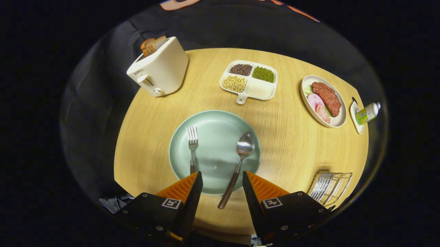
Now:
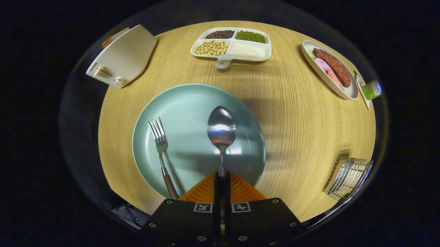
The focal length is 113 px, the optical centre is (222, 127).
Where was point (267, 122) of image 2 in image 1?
[263, 143]
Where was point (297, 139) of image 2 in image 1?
[282, 154]
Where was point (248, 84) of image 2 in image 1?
[255, 115]
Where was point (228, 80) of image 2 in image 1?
[243, 110]
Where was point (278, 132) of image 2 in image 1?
[270, 150]
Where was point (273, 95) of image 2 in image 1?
[270, 124]
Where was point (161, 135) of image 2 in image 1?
[195, 138]
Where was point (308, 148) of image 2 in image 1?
[290, 161]
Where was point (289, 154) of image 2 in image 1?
[276, 163]
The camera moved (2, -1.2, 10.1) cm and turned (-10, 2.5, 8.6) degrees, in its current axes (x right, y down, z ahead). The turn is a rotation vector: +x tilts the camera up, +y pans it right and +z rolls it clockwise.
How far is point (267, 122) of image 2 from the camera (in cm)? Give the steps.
Match in image 1: (263, 143)
Lens distortion: small
With the camera's turn undone = (263, 143) rotated by (10, -2.5, -8.6) degrees = (258, 117)
Parallax in x = 258 - 267 = -9 px, too small to triangulate
Depth ~ 16.5 cm
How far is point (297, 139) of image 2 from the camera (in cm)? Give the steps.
Match in image 1: (282, 154)
Lens distortion: too large to triangulate
Depth ~ 15.6 cm
